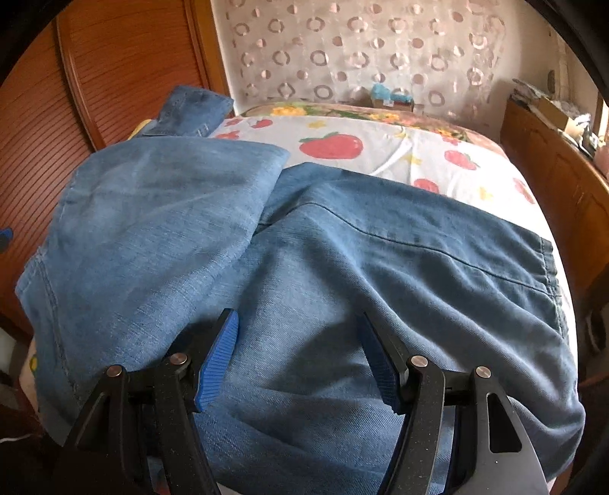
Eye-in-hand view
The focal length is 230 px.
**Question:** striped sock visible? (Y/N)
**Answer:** N

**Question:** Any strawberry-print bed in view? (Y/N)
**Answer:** Y

